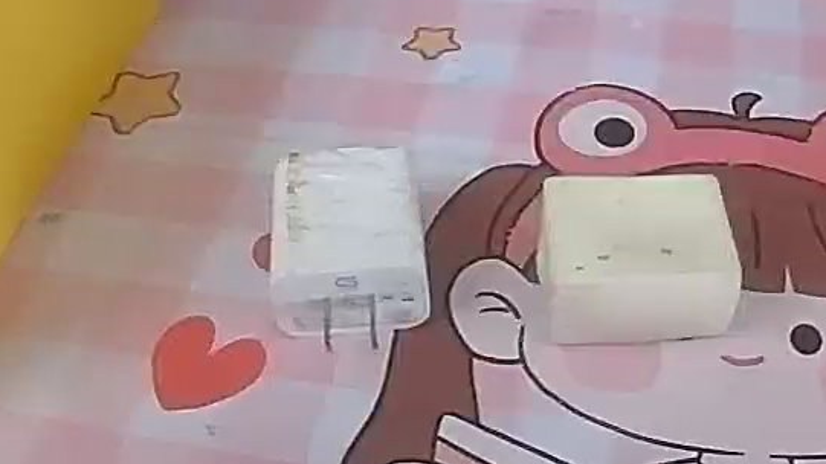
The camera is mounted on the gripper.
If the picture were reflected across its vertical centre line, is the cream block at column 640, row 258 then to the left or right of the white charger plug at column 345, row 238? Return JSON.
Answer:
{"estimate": "left"}
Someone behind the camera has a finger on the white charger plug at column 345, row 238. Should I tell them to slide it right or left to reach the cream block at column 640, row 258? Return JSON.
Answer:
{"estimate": "right"}
